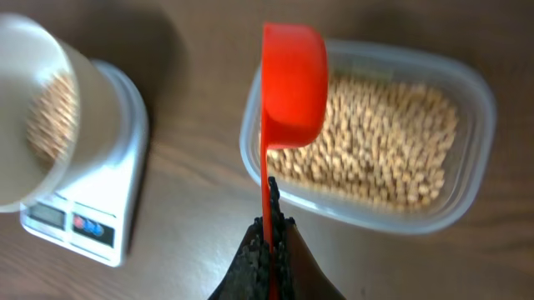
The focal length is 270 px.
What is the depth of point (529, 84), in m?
0.220
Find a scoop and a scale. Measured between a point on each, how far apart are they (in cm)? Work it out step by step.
Scoop: at (294, 58), depth ~ 11.1 cm
Scale: at (80, 217), depth ~ 31.2 cm
Offset in the image plane ~ 25.5 cm
Depth offset = 31.2 - 11.1 = 20.1 cm
Distance = sqrt(offset in the image plane**2 + depth offset**2) = sqrt(25.5**2 + 20.1**2) = 32.5 cm
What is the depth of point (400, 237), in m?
0.240
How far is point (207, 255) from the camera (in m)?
0.288
